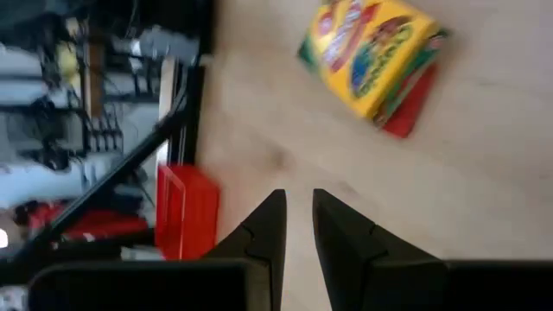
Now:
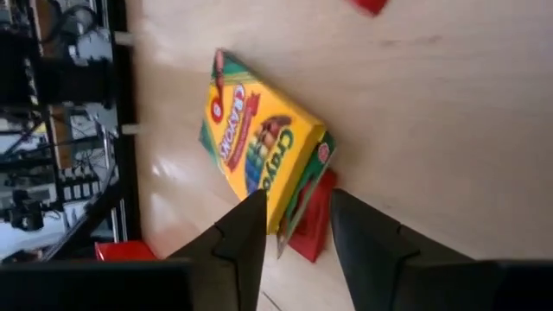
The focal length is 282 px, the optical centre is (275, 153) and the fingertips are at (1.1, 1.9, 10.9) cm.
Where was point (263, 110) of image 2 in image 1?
[382, 14]
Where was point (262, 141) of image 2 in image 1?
[376, 40]
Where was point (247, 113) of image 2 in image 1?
[363, 20]
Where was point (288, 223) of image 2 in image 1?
[389, 105]
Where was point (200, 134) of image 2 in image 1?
[300, 50]
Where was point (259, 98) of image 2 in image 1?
[380, 5]
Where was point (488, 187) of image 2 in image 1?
out of view
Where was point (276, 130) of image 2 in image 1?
[394, 29]
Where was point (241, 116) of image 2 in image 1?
[355, 23]
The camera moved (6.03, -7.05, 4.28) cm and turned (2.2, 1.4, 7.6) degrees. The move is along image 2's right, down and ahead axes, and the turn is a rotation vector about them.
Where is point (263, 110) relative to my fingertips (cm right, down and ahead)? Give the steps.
Match in image 1: (382, 14)
Lens distortion: small
Without the rotation = (382, 14) rotated by (-2.2, -1.4, -7.6) degrees = (354, 16)
Disparity in y = 16 - 110 = -94 px
Pixels from centre = 16 - 153 = -137 px
Depth = (focal length × move down - pixels from centre × move ahead) / disparity = (282 × (-7.05) - (-137) × 4.28) / (-94) = (-1988.1 - (-586.36)) / (-94) = -1401.74 / (-94) = 14.9 cm
Right of the camera = (x - centre x) × depth / focal length = (263 - 275) × 14.9 / 282 = -0.6 cm
Down from the camera = (y - centre y) × depth / focal length = (110 - 153) × 14.9 / 282 = -2.3 cm
From the fingertips = (right, down, depth) - fingertips = (-0.6, -2.3, 14.9) - (1.1, 1.9, 10.9) = (-1.7, -4.2, 4.0) cm
Between the fingers? no
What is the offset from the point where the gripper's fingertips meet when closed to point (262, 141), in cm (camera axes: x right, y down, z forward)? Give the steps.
Match in image 1: (376, 40)
Lens distortion: small
Without the rotation = (376, 40) rotated by (-2.2, -1.4, -7.6) degrees = (352, 42)
Disparity in y = 42 - 141 = -99 px
Pixels from centre = 42 - 153 = -111 px
Depth = (focal length × move down - pixels from centre × move ahead) / disparity = (282 × (-7.05) - (-111) × 4.28) / (-99) = (-1988.1 - (-475.08)) / (-99) = -1513.02 / (-99) = 15.3 cm
Right of the camera = (x - centre x) × depth / focal length = (262 - 275) × 15.3 / 282 = -0.7 cm
Down from the camera = (y - centre y) × depth / focal length = (141 - 153) × 15.3 / 282 = -0.7 cm
From the fingertips = (right, down, depth) - fingertips = (-0.7, -0.7, 15.3) - (1.1, 1.9, 10.9) = (-1.8, -2.6, 4.4) cm
Between the fingers? no
